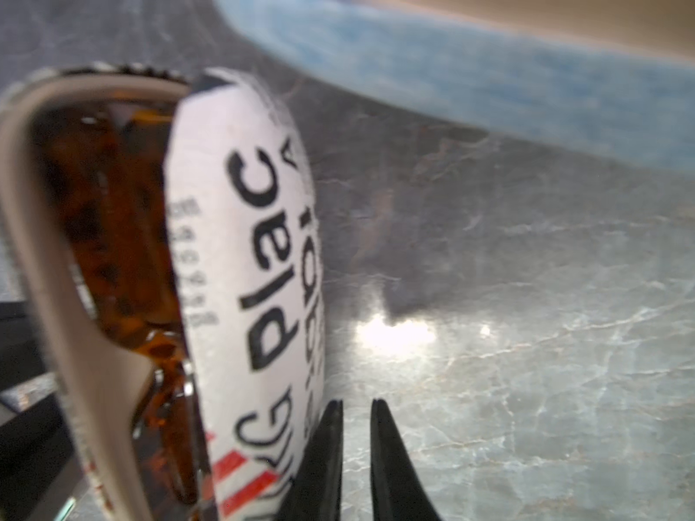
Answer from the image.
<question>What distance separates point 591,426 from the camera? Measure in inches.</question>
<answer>Estimated at 4.6 in.</answer>
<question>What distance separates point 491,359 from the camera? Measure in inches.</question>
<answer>Estimated at 4.4 in.</answer>
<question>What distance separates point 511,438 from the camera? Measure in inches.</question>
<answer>Estimated at 4.9 in.</answer>
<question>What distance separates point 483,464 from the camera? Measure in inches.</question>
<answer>Estimated at 5.3 in.</answer>
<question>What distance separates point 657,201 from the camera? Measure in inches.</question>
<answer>Estimated at 3.3 in.</answer>
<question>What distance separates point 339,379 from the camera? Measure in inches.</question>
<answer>Estimated at 5.1 in.</answer>
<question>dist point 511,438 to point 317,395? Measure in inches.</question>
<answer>About 3.9 in, straight-line.</answer>
